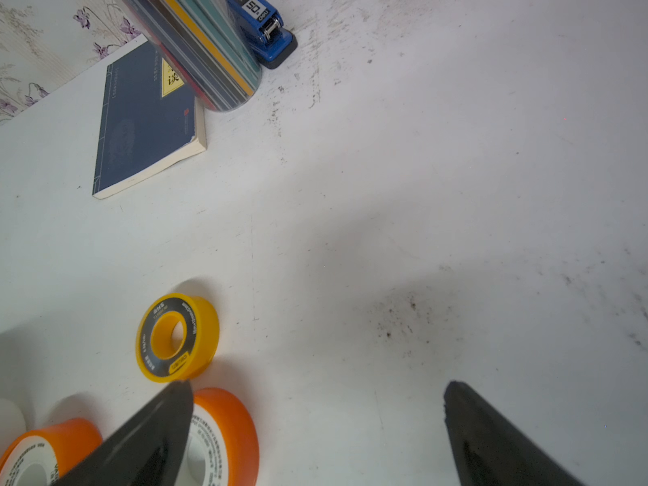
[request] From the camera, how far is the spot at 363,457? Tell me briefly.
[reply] Estimated at 0.148 meters.
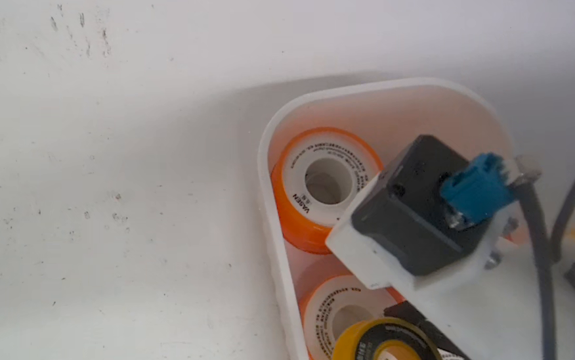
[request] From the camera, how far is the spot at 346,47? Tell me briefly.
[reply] Estimated at 0.415 meters.
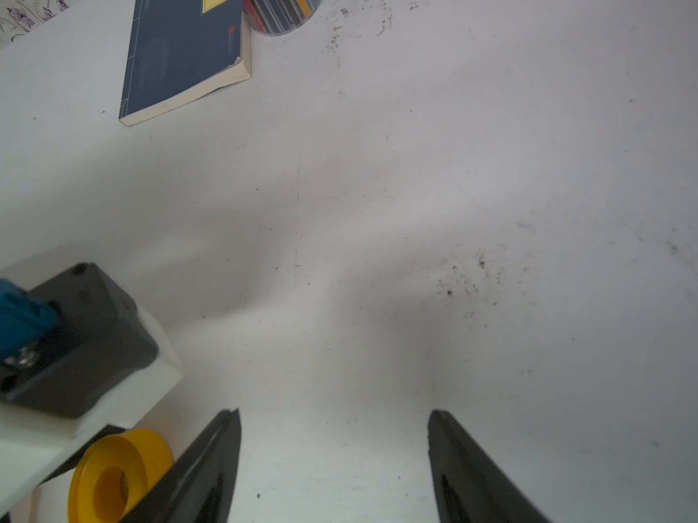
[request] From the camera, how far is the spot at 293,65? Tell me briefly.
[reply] Estimated at 0.224 meters.
